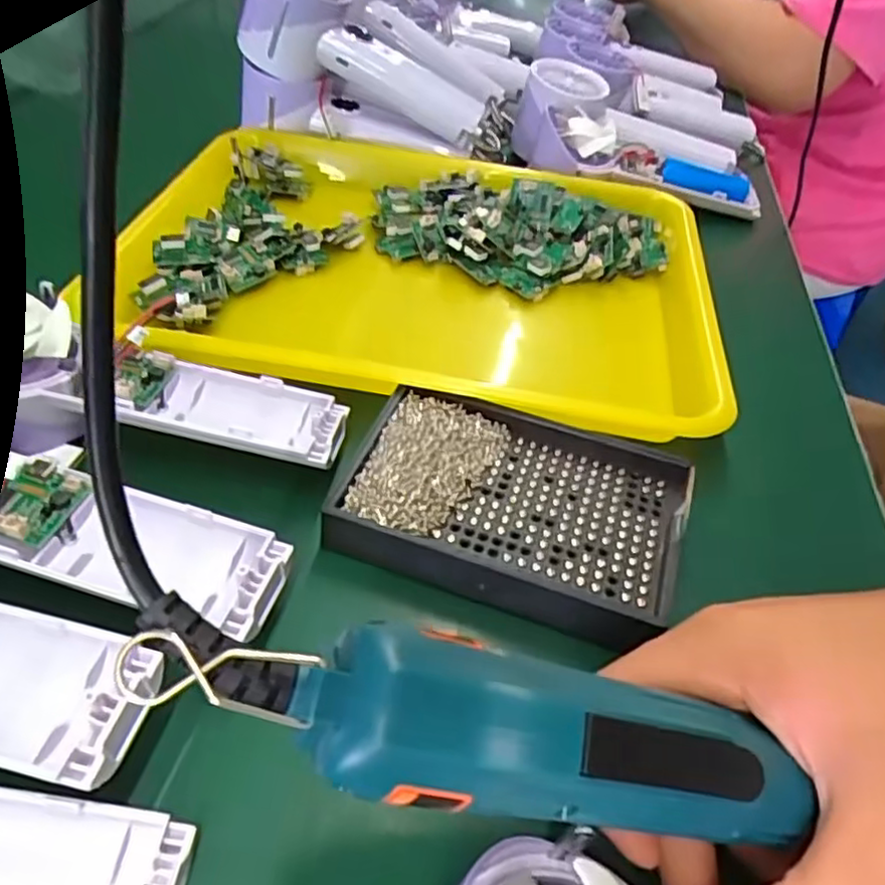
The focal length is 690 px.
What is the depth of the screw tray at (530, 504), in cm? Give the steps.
Opposite edges: (335, 476), (674, 596)
True size ~ 15.2 cm
Size in pixels = sqrt((674 - 335)**2 + (596 - 476)**2) = 360 px
Depth = focal length * true size / size in pixels = 690 * 15.2 / 360 = 29.1 cm
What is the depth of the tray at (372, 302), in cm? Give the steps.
Opposite edges: (119, 236), (722, 338)
True size ~ 37.7 cm
Size in pixels = sqrt((722 - 119)**2 + (338 - 236)**2) = 612 px
Depth = focal length * true size / size in pixels = 690 * 37.7 / 612 = 42.5 cm
